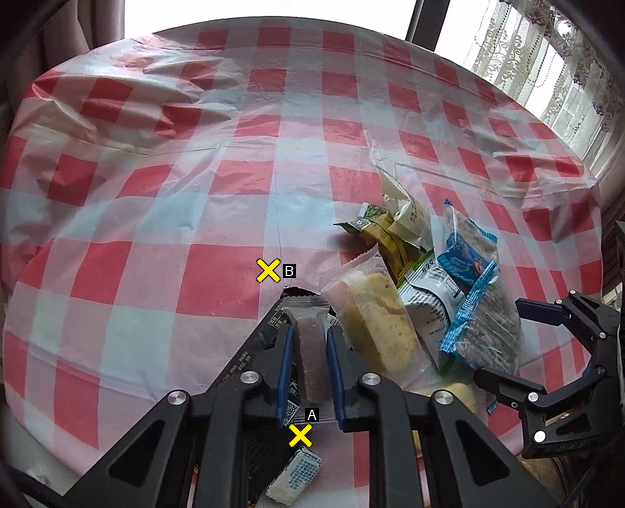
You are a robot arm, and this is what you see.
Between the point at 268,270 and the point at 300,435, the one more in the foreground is the point at 300,435.
